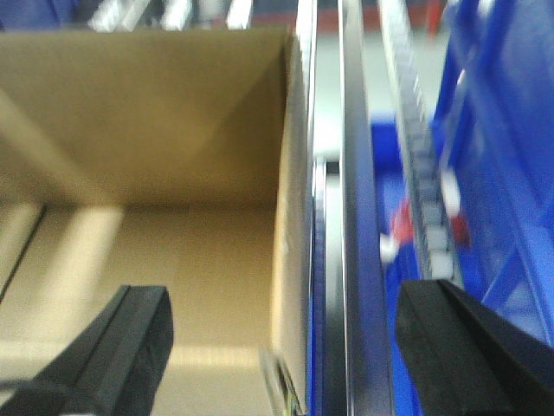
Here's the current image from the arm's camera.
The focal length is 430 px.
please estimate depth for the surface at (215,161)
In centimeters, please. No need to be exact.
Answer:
roughly 45 cm
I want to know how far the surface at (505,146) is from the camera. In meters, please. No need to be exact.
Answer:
roughly 0.37 m
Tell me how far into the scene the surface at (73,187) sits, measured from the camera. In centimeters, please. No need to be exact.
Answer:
roughly 49 cm
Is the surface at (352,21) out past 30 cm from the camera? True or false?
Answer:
true
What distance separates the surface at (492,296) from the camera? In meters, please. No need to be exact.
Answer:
roughly 0.40 m
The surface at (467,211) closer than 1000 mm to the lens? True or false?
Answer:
true
